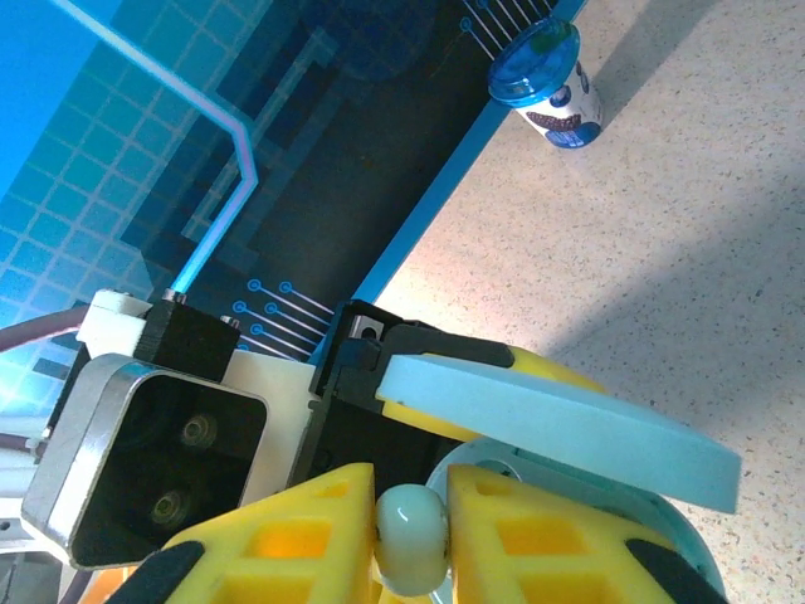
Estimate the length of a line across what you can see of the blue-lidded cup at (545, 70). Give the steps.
Real span ≈ 12.0 cm
Opposite edges: (510, 43), (602, 114)
Apparent span = √((602 - 510)² + (114 - 43)²) = 116 px
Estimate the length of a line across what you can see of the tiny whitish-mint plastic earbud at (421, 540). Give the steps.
Real span ≈ 1.1 cm
Opposite edges: (377, 540), (448, 540)
Apparent span = 448 - 377 = 71 px
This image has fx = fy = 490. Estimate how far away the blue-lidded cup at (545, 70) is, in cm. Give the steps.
Distance from the camera = focal length × real span / apparent span = 490 × 12.0 / 116 = 50.7 cm
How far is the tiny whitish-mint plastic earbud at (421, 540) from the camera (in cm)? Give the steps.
Distance from the camera = focal length × real span / apparent span = 490 × 1.1 / 71 = 7.6 cm
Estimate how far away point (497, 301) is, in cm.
51.4
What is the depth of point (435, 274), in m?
0.606
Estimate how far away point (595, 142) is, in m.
0.516
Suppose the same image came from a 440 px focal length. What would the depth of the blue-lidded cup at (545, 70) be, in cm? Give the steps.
Distance from the camera = focal length × real span / apparent span = 440 × 12.0 / 116 = 45.5 cm
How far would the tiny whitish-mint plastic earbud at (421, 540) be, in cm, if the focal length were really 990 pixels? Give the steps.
Distance from the camera = focal length × real span / apparent span = 990 × 1.1 / 71 = 15.3 cm
